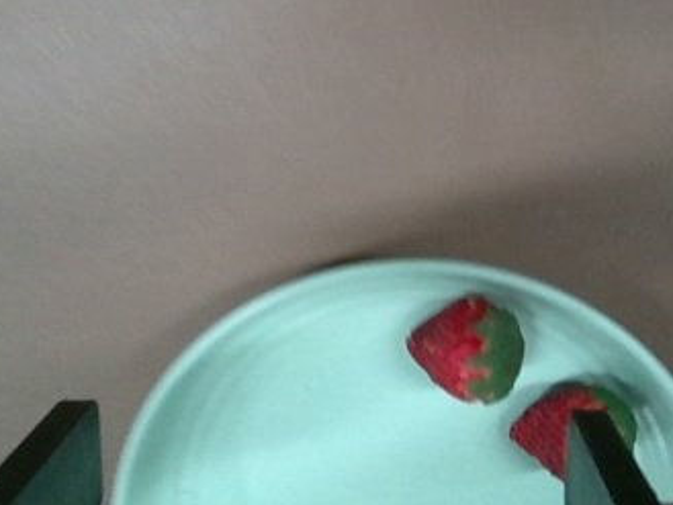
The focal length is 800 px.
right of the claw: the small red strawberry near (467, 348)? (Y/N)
Y
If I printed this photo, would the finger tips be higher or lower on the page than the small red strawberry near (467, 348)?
lower
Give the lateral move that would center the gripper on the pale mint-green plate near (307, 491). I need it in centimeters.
1.7 left
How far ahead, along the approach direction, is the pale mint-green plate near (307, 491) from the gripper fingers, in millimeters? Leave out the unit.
111
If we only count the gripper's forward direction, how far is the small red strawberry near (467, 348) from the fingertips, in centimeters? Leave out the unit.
8.0
